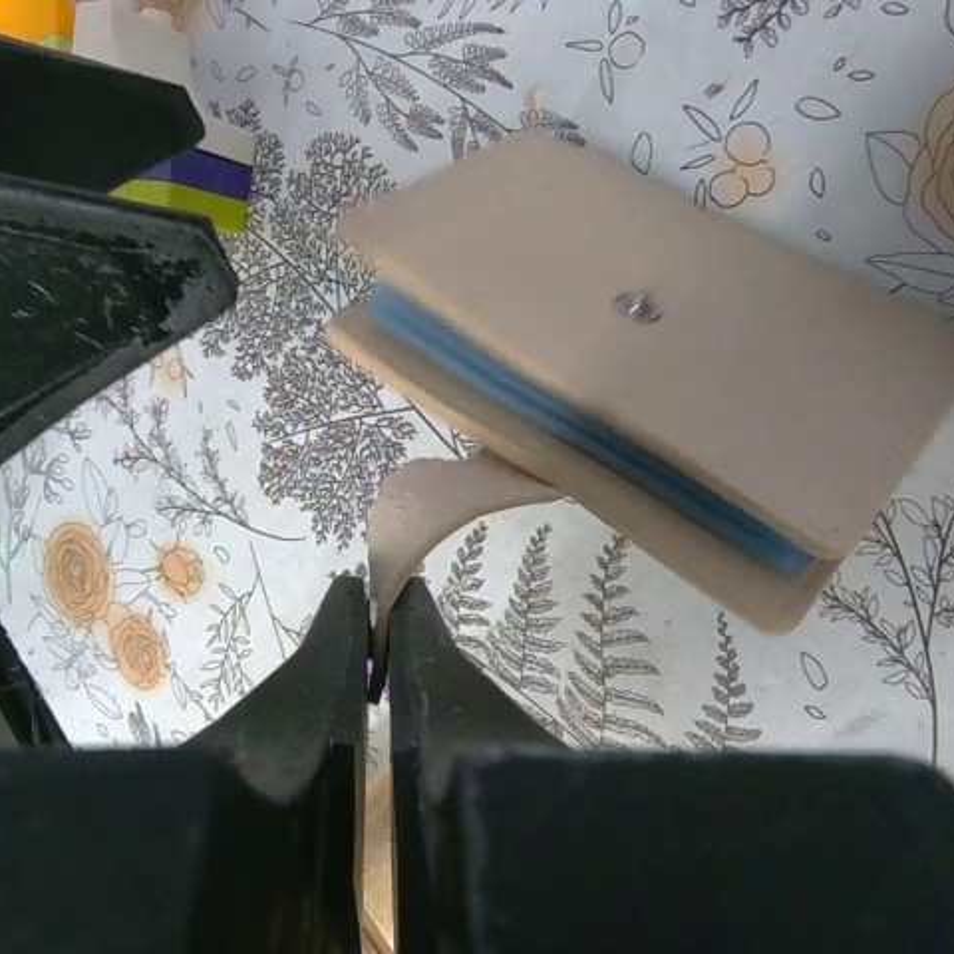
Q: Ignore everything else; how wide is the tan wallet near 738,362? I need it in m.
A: About 0.102m
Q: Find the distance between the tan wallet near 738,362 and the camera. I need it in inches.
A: About 5.8in
